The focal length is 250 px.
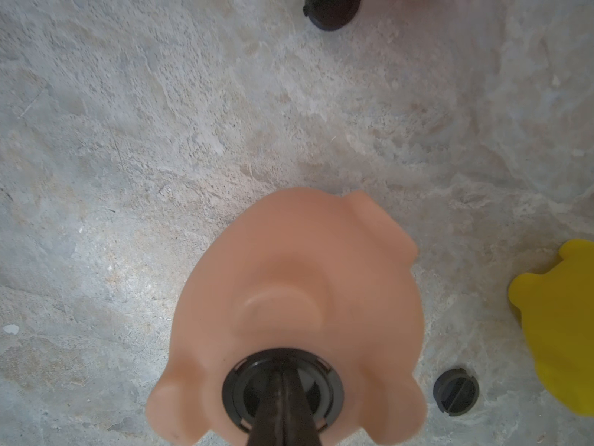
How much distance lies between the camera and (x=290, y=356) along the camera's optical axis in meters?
0.086

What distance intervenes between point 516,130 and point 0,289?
14.89 inches

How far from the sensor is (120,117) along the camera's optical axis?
0.508 ft

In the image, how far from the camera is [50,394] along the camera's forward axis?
16.0 centimetres

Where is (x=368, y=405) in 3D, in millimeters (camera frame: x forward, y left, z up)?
(90, -26, -62)

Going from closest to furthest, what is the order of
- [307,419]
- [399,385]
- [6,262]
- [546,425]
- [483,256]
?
[307,419] < [399,385] < [6,262] < [483,256] < [546,425]

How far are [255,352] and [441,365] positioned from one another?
0.198 meters

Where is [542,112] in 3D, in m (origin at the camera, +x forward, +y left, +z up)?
(0.206, -0.184, 0.077)

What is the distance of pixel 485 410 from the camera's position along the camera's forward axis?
22.6 centimetres

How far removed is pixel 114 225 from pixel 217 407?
0.130 metres

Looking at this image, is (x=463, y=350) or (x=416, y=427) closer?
(x=416, y=427)

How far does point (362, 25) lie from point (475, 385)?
0.895ft

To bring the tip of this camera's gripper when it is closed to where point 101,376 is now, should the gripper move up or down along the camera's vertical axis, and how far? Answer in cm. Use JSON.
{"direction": "down", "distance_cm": 4.7}

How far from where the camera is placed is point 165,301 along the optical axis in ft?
0.552

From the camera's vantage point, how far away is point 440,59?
0.618 ft

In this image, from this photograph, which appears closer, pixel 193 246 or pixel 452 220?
pixel 193 246

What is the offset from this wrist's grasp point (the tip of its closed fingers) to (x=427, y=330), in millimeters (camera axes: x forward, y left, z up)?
(114, -111, -26)

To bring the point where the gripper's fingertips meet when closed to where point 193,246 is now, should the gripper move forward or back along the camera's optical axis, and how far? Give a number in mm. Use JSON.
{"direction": "forward", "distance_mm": 77}

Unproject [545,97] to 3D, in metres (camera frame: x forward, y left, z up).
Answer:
(0.205, -0.185, 0.086)

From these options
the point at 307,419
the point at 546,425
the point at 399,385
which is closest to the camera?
the point at 307,419

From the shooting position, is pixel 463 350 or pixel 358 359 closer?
pixel 358 359

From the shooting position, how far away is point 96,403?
166 mm

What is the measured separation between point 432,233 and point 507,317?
3.93 inches

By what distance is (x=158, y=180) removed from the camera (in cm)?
16.2

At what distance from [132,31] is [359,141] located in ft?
0.518

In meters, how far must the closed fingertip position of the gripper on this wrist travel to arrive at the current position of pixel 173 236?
0.118

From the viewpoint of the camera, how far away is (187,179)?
0.165 m
